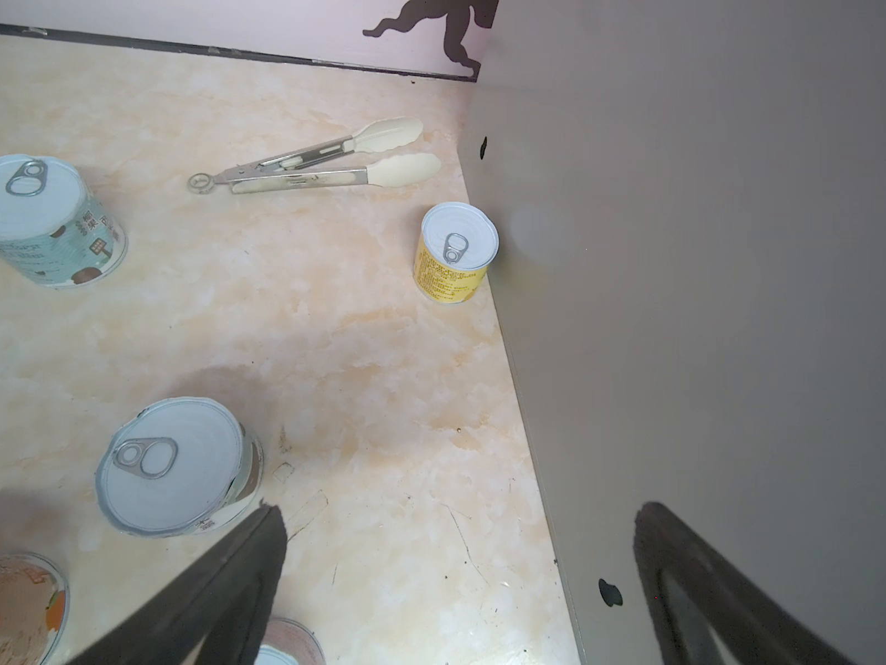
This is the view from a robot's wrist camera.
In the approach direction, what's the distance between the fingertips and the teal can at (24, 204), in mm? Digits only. 212
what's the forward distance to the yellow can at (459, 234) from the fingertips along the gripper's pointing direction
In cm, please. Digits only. 28.4
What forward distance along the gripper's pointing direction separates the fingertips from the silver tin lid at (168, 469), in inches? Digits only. 3.8
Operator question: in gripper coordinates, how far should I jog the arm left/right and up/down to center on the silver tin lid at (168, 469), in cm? left by 16.7; down by 8.5
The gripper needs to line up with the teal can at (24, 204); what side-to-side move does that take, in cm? left by 30.5
